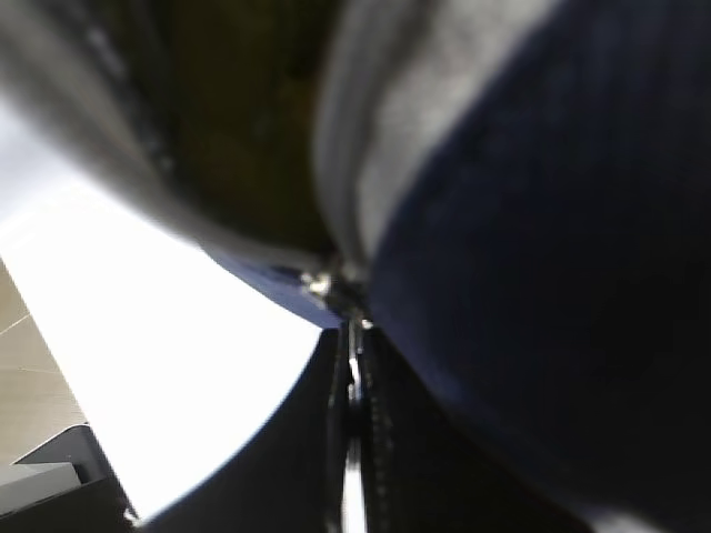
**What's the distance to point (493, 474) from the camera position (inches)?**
2.6 inches

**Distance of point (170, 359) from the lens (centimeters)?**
20.2 centimeters

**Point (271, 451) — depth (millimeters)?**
73 millimeters

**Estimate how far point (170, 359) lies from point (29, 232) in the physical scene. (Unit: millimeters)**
86 millimeters

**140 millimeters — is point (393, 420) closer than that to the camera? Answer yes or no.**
yes

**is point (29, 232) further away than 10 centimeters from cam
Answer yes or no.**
yes

